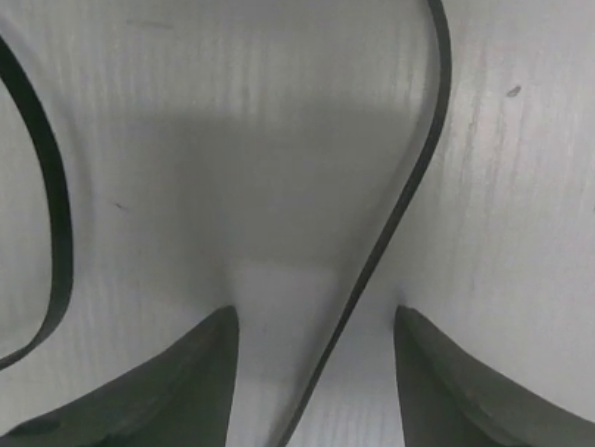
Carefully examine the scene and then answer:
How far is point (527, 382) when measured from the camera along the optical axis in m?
0.153

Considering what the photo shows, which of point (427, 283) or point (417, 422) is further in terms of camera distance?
point (427, 283)

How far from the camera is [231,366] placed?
0.139 m

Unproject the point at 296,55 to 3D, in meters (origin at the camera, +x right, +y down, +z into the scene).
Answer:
(0.000, -0.039, 0.135)

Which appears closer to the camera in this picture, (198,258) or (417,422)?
(417,422)

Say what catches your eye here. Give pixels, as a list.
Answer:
- single black strand [414, 183]

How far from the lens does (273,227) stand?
0.144 m

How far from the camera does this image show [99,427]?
74 millimetres

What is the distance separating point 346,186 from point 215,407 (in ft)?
0.197

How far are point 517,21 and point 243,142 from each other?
69 mm

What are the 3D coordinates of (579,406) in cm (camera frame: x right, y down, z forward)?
(7.9, 5.1, 15.5)

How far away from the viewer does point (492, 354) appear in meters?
0.151

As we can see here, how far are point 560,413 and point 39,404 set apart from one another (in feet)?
0.452

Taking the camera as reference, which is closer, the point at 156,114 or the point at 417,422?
the point at 417,422

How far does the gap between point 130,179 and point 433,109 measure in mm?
75

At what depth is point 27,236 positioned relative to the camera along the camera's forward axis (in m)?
0.148

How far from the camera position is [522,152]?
13.8 centimetres

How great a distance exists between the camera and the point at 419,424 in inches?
4.44
